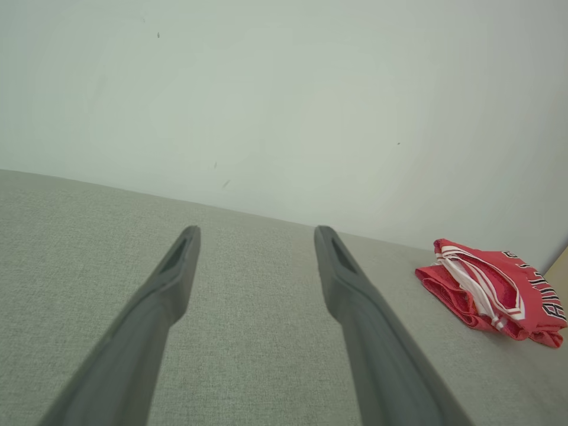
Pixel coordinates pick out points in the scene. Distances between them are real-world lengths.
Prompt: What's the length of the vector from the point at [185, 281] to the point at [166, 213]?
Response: Roughly 13.8 inches.

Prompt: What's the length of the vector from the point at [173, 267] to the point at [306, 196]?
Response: Roughly 23.7 inches.

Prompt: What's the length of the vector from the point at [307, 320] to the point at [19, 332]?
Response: Roughly 10.0 inches.

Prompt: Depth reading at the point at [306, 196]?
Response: Roughly 26.7 inches.

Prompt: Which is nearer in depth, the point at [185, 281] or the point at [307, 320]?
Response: The point at [185, 281].

